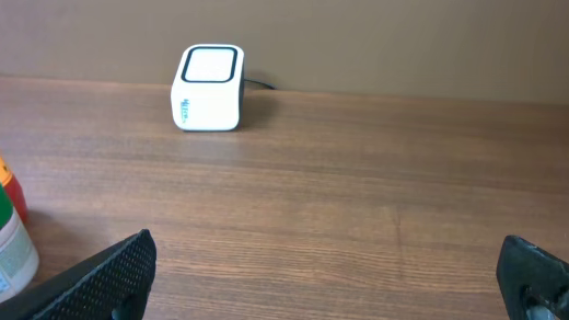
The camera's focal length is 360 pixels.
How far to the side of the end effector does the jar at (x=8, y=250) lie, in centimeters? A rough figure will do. 22cm to the left
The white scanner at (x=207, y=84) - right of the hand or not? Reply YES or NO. NO
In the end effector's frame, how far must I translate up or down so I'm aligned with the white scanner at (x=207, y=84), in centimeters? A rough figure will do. 8cm down
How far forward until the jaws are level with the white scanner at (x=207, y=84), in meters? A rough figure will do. Roughly 0.38m
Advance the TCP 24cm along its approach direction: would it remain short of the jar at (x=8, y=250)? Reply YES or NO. NO
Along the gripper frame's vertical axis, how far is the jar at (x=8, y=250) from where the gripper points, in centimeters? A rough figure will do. 11cm down
